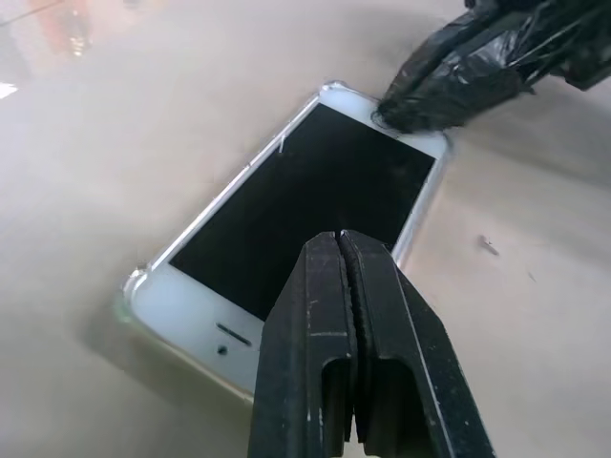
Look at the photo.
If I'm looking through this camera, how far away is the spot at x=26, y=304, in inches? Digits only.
3.3
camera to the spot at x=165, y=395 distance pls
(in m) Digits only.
0.077
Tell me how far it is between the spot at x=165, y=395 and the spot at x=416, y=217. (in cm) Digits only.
8.6
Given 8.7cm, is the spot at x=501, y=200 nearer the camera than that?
Nope
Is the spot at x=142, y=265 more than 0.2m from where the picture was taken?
Nope
